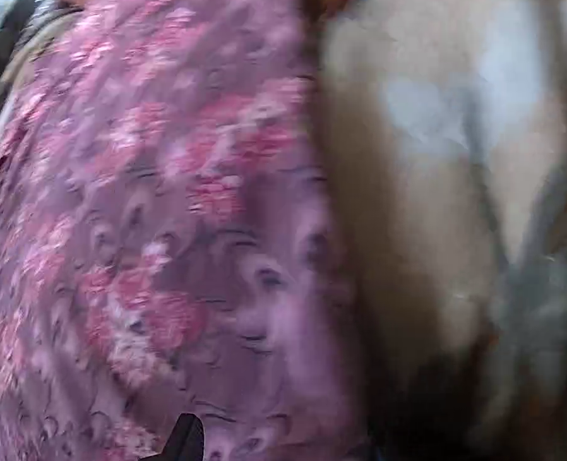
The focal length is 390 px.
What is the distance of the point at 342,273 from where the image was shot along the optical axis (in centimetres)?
10.9

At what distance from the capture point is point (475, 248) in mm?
94

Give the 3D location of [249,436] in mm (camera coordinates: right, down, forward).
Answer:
(-10, 61, 105)

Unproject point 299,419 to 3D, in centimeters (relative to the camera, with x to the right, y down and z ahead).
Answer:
(0.5, 5.3, 10.0)

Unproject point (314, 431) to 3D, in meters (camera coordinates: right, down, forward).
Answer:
(0.009, 0.055, 0.097)

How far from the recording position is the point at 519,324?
3.25 inches

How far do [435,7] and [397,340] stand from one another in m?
0.112

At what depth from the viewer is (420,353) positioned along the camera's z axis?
0.102 meters

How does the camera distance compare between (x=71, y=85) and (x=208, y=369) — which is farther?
(x=71, y=85)

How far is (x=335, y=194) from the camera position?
12.0 centimetres

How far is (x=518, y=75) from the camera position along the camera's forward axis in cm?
8.7

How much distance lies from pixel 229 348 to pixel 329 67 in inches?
4.16

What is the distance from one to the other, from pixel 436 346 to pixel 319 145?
2.82 inches

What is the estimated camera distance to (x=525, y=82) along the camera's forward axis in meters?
0.086

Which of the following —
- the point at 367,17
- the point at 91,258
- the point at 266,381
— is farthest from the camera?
the point at 91,258

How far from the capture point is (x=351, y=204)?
4.60 inches

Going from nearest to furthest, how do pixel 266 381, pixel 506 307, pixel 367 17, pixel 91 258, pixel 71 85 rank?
pixel 506 307, pixel 266 381, pixel 367 17, pixel 91 258, pixel 71 85

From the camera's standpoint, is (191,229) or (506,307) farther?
(191,229)

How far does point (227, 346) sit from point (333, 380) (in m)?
0.039

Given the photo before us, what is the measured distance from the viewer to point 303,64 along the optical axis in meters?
0.141

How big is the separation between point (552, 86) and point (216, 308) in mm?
125

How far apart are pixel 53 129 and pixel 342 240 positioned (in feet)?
0.978
